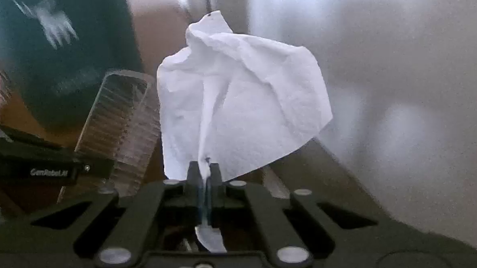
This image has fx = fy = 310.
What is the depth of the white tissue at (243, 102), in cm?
15.7
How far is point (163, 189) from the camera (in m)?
0.10
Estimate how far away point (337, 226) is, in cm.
6.8
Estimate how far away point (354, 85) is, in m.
0.39
